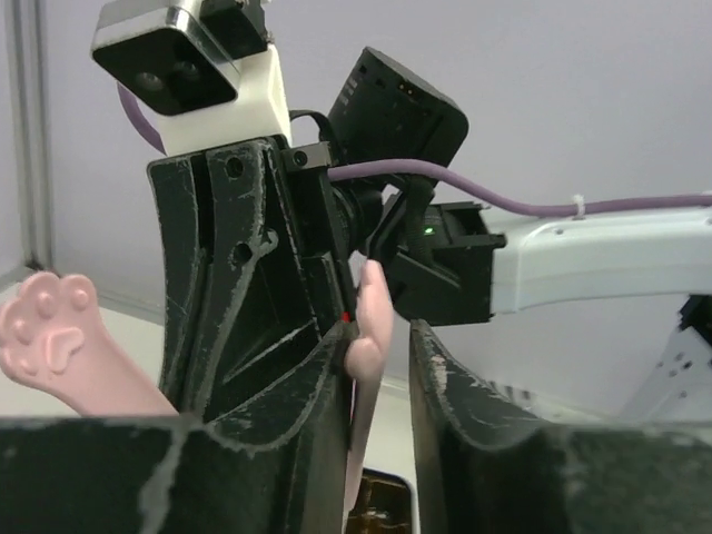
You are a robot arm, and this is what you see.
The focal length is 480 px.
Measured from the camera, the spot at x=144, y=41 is 6.7 inches away.
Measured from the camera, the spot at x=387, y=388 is 27.9 inches away.
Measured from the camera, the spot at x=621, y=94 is 21.4 inches away.
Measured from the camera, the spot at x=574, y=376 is 30.0 inches away.
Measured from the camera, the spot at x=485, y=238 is 11.1 inches away.
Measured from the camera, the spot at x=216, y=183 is 7.2 inches away.
